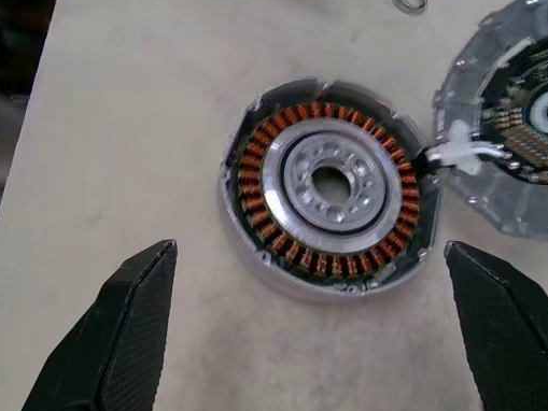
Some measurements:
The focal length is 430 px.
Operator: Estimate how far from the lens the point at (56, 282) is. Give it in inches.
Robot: 5.6 inches
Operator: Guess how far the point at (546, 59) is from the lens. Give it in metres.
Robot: 0.143 metres
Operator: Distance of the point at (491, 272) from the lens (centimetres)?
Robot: 8.7 centimetres
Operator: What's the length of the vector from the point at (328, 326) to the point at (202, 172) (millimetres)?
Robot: 77 millimetres
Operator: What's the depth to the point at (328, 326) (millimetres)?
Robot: 159 millimetres
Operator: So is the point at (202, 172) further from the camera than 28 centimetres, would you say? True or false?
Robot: false
